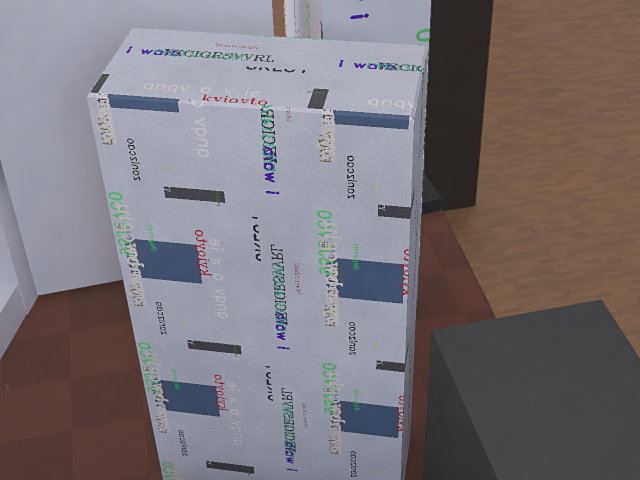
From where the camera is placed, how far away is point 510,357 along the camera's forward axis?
0.992 ft

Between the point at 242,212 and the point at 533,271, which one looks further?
the point at 533,271

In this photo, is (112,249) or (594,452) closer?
(594,452)

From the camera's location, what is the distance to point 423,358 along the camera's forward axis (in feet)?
1.370

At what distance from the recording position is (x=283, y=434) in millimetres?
339

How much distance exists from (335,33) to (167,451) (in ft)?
0.513

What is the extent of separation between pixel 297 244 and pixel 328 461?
9.5 centimetres

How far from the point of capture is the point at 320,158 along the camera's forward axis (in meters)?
0.265

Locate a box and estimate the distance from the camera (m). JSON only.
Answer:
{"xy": [268, 246], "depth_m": 0.287}

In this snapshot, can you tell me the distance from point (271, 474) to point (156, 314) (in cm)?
7.9

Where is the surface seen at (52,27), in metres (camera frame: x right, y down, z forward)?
(-0.098, -0.078, 0.375)

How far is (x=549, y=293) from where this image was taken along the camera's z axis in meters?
1.821

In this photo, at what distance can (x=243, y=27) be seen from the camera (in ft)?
1.293

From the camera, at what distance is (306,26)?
386 millimetres

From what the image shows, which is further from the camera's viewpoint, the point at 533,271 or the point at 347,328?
the point at 533,271

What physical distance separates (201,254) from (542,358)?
10.5 cm

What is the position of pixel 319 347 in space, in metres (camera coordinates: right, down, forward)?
(0.000, 0.033, 0.310)

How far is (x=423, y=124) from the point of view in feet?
0.958
